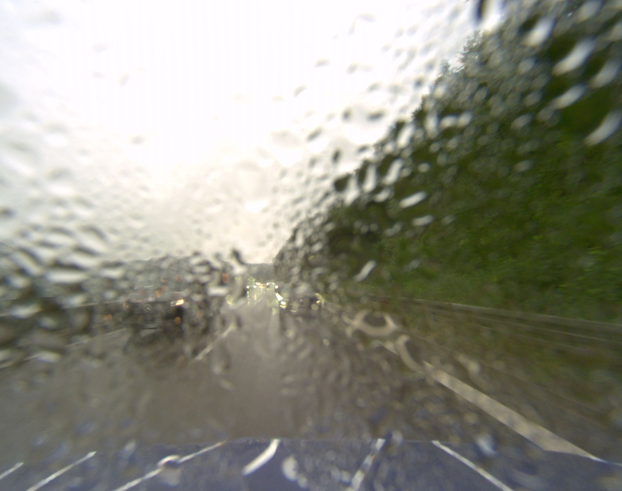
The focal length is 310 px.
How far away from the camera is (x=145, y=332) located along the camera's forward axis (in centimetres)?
795

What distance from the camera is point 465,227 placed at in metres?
13.9

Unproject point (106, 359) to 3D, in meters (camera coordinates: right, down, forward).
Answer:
(-4.70, 2.58, 6.31)

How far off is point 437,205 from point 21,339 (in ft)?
75.9

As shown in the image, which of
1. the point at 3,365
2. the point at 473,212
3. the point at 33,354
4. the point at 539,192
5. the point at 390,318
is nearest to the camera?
the point at 3,365

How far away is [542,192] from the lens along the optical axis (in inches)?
438

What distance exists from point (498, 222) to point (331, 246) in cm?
4956

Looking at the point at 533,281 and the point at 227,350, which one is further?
the point at 533,281

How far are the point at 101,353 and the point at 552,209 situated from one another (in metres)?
12.6

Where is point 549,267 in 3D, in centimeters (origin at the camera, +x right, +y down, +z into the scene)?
(617, 65, 884)

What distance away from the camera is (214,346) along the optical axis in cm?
753

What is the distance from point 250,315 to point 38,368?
29.7 ft

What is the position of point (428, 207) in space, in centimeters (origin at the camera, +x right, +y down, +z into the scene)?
(820, -253, 2372)

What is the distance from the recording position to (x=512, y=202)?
12782 mm

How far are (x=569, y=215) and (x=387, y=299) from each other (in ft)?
17.3

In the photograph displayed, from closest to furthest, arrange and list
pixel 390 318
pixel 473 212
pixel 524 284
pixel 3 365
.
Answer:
pixel 3 365 → pixel 524 284 → pixel 390 318 → pixel 473 212

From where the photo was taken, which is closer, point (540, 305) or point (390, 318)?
point (540, 305)

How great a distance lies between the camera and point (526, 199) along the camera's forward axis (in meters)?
11.9

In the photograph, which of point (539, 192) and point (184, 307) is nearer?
point (184, 307)

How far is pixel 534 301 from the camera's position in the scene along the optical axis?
806cm

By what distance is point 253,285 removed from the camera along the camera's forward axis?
58584 mm

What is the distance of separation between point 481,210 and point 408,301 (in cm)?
769

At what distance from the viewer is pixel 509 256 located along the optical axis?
11.8 m
